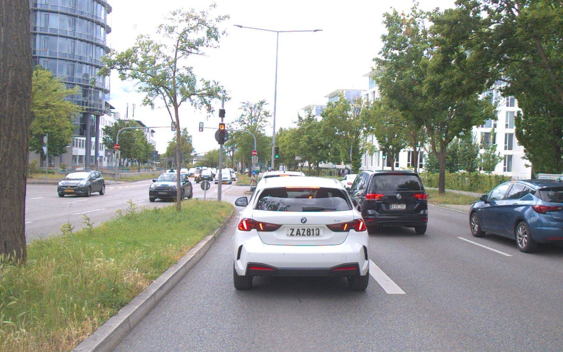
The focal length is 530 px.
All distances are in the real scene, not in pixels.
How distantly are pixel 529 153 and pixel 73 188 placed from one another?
28.0 meters

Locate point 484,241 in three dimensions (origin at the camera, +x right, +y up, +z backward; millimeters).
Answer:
(4736, -1463, -12224)

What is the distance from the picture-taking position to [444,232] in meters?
14.2

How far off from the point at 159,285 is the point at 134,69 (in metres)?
11.1

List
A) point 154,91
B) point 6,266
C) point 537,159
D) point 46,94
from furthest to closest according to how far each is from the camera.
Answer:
point 46,94 > point 537,159 > point 154,91 > point 6,266

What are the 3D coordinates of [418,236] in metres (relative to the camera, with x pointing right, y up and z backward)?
(3.43, -1.45, -13.17)

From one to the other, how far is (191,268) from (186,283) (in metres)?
1.00

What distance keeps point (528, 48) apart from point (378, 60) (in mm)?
12362

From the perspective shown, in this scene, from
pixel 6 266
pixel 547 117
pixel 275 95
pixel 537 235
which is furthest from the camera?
pixel 275 95

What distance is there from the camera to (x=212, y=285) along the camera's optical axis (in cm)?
732

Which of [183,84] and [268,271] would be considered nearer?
[268,271]

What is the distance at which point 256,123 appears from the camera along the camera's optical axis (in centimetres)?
6706

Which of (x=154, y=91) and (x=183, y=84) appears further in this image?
(x=154, y=91)

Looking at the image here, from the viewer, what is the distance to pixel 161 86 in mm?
14876

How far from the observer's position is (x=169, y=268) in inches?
306

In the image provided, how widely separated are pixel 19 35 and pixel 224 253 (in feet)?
17.7

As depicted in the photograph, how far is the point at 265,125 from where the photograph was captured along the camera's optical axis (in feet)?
260

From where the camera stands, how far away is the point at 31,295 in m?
5.19

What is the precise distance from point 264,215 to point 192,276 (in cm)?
213

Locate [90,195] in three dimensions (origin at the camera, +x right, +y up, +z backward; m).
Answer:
(-11.18, -1.10, -31.47)

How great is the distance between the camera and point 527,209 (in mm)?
10830

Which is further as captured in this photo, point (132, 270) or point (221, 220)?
point (221, 220)

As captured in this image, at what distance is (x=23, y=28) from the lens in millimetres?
6353
